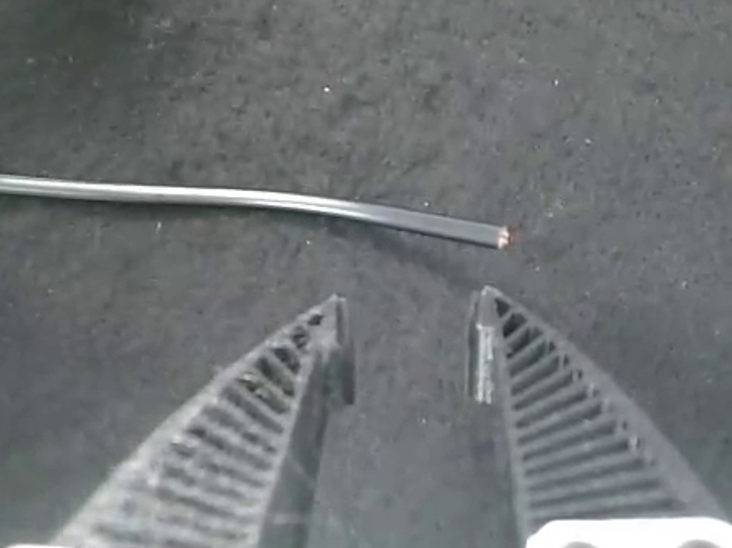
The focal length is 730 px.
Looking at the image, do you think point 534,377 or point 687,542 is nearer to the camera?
point 687,542

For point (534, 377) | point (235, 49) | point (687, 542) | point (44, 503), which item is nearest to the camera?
point (687, 542)

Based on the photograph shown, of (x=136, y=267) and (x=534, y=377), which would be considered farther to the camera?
(x=136, y=267)

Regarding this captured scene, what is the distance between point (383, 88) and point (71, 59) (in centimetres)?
8.2

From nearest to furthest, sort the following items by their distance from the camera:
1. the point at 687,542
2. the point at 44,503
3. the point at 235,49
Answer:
the point at 687,542, the point at 44,503, the point at 235,49

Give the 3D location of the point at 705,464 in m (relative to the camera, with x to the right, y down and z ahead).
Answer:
(0.076, 0.043, 0.164)

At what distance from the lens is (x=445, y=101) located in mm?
187

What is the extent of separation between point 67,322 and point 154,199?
0.035m

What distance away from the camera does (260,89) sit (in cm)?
19.0

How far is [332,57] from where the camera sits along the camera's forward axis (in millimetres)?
191

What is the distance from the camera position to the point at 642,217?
0.177 m

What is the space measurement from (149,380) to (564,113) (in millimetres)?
121

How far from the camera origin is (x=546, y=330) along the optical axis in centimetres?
12.3

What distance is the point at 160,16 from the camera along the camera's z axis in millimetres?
195

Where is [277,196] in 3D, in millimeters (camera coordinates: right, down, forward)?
(-22, -19, 182)

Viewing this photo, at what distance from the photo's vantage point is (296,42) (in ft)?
0.631

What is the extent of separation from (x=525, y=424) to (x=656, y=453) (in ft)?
0.056

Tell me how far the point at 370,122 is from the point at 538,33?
5.2cm

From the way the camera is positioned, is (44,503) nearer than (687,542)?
No

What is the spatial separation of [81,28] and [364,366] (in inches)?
4.58

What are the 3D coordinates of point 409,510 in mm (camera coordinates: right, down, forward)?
(10, 52, 166)

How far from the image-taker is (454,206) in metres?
0.181

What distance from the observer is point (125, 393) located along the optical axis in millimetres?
175
